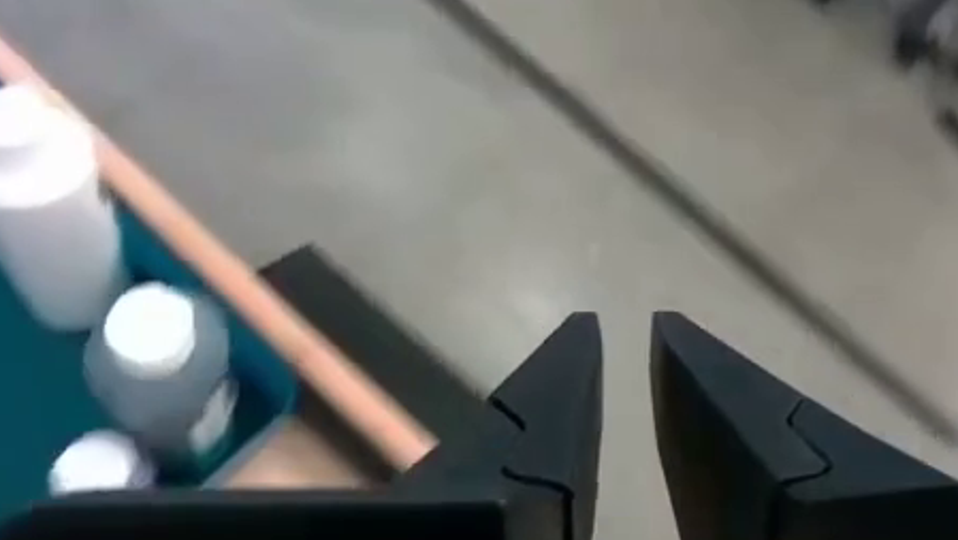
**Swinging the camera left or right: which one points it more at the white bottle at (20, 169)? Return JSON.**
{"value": "left"}

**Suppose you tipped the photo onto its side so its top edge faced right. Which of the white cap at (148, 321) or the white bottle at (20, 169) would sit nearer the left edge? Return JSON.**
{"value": "the white cap"}

